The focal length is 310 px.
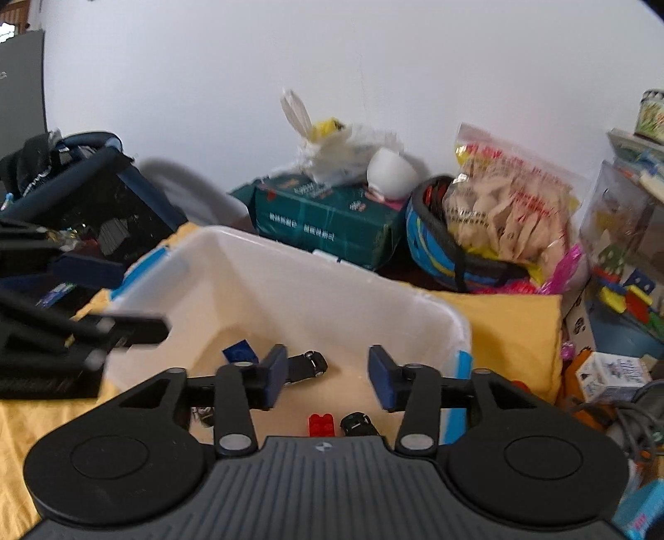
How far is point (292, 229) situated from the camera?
0.53m

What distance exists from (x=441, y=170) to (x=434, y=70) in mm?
194

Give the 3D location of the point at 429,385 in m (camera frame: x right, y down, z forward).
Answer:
(0.028, 0.030, 0.082)

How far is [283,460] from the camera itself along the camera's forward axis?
5.2 centimetres

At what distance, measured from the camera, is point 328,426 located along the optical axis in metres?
0.27

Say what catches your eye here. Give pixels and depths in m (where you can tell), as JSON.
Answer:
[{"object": "small white box", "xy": [614, 371]}, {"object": "yellow cloth", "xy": [510, 327], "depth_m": 0.315}, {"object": "red brick", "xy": [322, 424], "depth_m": 0.267}]

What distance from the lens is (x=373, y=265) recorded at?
0.49 m

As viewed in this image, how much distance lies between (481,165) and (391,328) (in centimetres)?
34.4

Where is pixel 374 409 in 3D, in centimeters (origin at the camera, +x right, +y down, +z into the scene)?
(4.7, 13.3, 30.0)

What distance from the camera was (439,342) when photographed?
9.52 inches

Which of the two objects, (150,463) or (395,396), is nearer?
(150,463)

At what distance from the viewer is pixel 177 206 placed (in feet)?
3.17

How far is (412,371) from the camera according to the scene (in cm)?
9.3

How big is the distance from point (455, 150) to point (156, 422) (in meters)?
0.59

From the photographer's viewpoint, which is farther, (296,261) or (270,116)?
(270,116)

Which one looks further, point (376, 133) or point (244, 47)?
point (244, 47)

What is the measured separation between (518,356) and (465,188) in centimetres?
25.9

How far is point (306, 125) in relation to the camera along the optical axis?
16.55 inches
